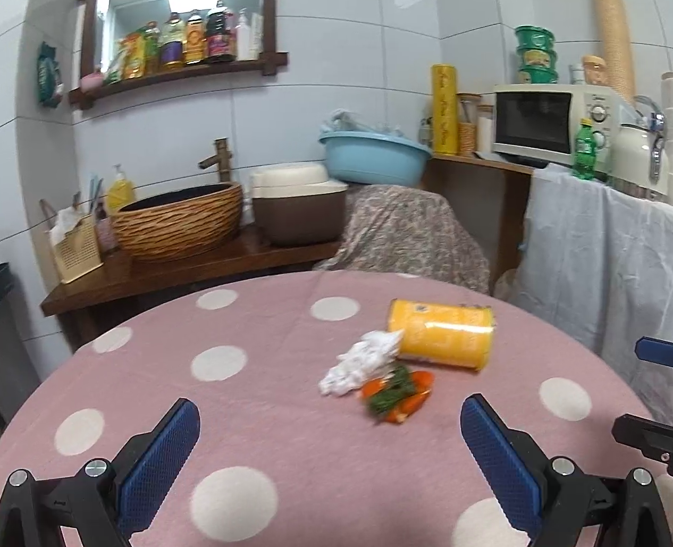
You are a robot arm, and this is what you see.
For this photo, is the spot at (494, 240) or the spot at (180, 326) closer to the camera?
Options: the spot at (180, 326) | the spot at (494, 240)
the spot at (180, 326)
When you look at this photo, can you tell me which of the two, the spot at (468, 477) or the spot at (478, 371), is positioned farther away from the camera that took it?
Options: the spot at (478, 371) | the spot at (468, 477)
the spot at (478, 371)
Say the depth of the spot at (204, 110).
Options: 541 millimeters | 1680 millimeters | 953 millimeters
953 millimeters
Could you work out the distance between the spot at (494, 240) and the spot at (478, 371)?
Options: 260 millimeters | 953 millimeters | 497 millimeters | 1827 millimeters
953 millimeters
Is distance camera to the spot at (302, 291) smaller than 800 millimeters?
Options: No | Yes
Yes
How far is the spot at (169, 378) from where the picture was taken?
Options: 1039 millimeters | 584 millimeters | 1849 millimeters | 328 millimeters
328 millimeters
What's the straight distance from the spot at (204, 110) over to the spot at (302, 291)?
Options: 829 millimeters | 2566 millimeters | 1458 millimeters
829 millimeters
